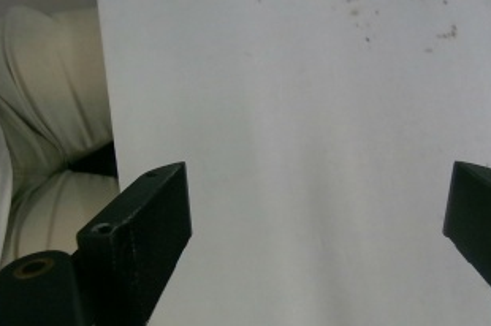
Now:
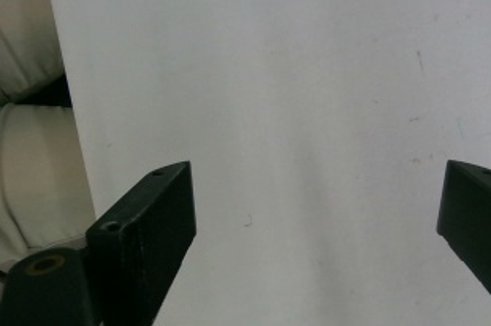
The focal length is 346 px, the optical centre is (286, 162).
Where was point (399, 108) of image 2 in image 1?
hidden
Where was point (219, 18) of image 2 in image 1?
[289, 119]
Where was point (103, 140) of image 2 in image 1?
hidden
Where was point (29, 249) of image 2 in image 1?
hidden
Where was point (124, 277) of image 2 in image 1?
on the gripper
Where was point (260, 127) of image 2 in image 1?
[330, 237]
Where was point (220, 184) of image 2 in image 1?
[286, 298]
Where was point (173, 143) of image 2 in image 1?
[237, 249]
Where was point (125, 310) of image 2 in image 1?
on the gripper
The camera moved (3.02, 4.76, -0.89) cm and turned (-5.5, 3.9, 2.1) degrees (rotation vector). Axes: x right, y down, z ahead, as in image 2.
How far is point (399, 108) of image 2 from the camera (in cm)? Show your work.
Same point in image 1: hidden, so can't triangulate
Depth by eye: about 22.3 cm
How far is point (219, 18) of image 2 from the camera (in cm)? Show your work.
Same point in image 1: (289, 119)
Lens distortion: small
With the camera's turn undone = (289, 119) rotated by (5.5, -3.9, -2.1) degrees = (263, 85)
Parallax in y = 85 - 18 = 67 px
Pixels from centre = 85 - 162 = -77 px
Depth = (focal length * move down - pixels from centre * move ahead) / parallax = (346 * 4.76 - (-77) * (-0.89)) / 67 = (1646.96 - 68.53) / 67 = 1578.43 / 67 = 23.6 cm
